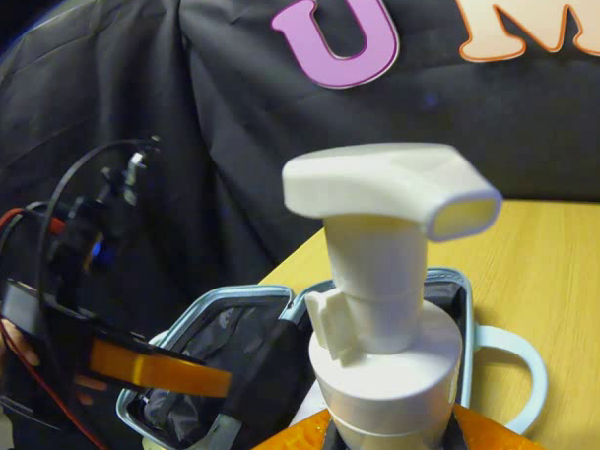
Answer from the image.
From where this photo was taken, how far away is the suitcase at 495,366?

The suitcase at 495,366 appears at a camera distance of 25.6 cm.

From where this photo was taken, how far away is the white pump bottle at 380,322?

The white pump bottle at 380,322 appears at a camera distance of 7.6 cm.

From where this photo was taken, how far away is the spot at 545,334?

The spot at 545,334 appears at a camera distance of 25.6 cm.

From where this photo was taken, how far away is the spot at 201,100?

The spot at 201,100 appears at a camera distance of 86.1 cm.

